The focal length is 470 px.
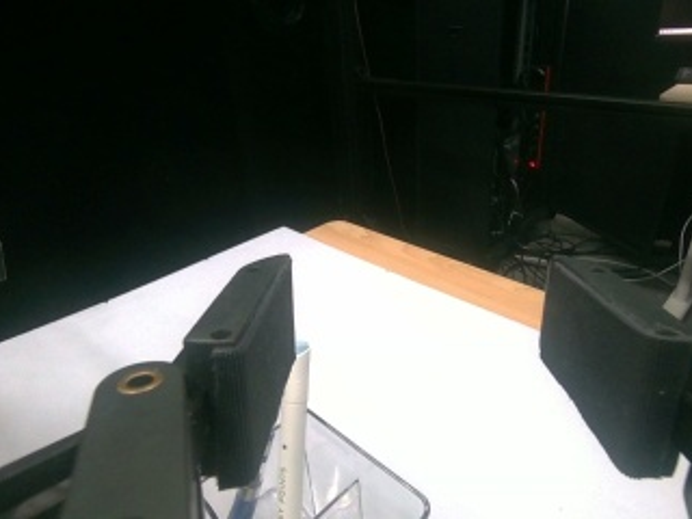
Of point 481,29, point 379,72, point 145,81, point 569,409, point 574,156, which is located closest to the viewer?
point 569,409

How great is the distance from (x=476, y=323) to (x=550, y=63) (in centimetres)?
173.6

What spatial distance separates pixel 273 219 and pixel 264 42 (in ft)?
1.440

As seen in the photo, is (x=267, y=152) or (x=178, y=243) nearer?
(x=178, y=243)

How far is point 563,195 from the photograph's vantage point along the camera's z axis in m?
1.898

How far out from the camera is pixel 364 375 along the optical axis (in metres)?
0.398

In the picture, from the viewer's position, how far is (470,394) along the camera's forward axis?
1.203 feet

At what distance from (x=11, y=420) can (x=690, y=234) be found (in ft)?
6.155

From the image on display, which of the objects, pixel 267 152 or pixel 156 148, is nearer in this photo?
pixel 156 148

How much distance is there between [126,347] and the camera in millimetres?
458

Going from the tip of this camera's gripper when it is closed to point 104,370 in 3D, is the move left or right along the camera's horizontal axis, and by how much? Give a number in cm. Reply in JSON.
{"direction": "left", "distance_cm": 22.9}

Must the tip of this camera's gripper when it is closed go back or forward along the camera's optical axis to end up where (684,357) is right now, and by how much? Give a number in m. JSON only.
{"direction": "back", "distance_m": 0.049}

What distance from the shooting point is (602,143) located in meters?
1.666

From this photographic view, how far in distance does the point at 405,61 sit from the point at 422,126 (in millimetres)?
206

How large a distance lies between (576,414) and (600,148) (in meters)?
1.634

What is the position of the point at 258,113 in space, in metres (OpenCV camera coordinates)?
(-0.213, -0.359, 1.165)

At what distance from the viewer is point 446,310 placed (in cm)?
46.9

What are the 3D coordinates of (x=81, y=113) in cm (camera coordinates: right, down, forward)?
(-45.6, -25.2, 82.8)

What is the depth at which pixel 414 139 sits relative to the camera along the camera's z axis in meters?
1.524

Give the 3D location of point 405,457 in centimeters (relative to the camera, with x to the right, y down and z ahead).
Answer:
(4.1, 13.6, 32.1)

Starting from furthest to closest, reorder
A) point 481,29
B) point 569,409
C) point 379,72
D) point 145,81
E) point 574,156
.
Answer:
1. point 574,156
2. point 379,72
3. point 481,29
4. point 145,81
5. point 569,409

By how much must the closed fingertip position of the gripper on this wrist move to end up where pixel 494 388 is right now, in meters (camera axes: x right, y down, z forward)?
(0.105, 0.097, 0.259)

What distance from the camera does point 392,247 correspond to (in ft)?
2.131

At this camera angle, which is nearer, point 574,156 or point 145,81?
point 145,81

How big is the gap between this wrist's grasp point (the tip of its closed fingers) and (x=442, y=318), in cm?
35.9

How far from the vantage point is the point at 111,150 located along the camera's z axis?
0.882 m

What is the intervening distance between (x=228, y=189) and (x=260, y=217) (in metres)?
0.131
